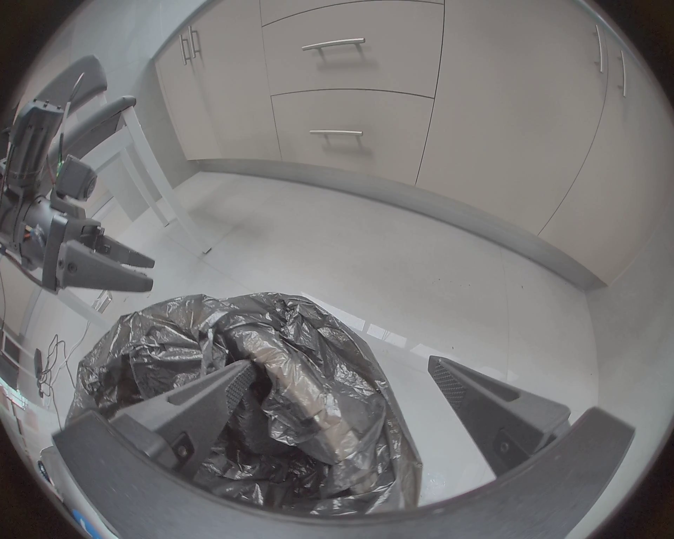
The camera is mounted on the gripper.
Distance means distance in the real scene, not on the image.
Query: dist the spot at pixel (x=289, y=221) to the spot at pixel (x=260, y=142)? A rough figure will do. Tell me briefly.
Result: Around 34cm.
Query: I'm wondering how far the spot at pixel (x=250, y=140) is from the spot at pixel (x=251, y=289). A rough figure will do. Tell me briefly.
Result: approx 56cm
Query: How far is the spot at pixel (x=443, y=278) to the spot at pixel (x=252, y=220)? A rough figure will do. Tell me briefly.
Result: Around 57cm.
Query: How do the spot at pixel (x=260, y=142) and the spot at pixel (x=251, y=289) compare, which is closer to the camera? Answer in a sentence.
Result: It looks like the spot at pixel (x=251, y=289) is nearer.
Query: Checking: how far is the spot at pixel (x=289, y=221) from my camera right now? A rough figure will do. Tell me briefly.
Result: 53cm from the camera.
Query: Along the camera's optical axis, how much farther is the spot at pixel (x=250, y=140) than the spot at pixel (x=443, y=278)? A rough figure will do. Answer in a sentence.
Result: Depth difference is 15cm.
